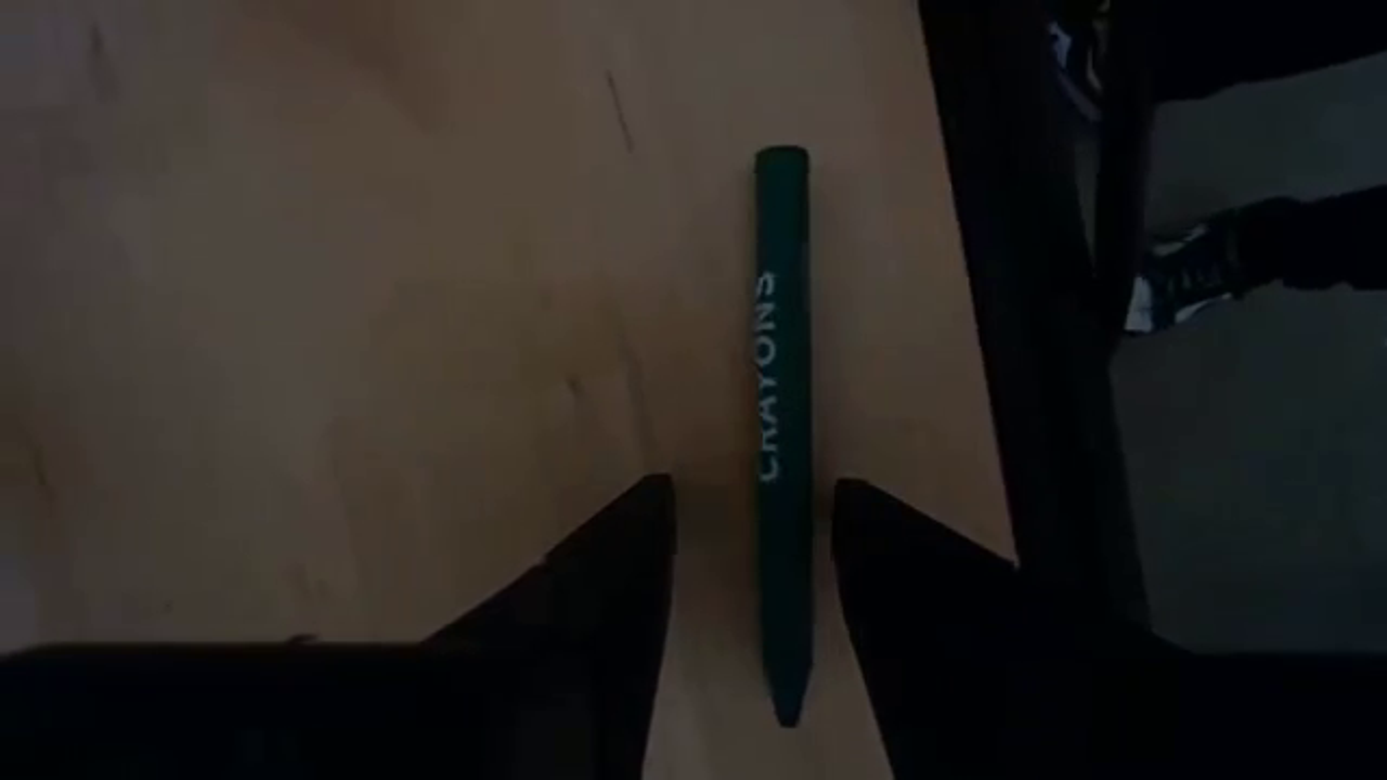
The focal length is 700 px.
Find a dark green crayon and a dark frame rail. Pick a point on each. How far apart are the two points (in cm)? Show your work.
Dark green crayon: at (781, 391), depth ≈ 10.8 cm
Dark frame rail: at (1019, 280), depth ≈ 11.5 cm
Difference across the image ≈ 4.4 cm
Depth difference = 11.5 − 10.8 = 0.7 cm
Distance = √(difference across the image² + depth difference²) = √(4.4² + 0.7²) = 4.5 cm
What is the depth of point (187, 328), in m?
0.10
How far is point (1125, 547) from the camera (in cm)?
11.8
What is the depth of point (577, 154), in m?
0.11
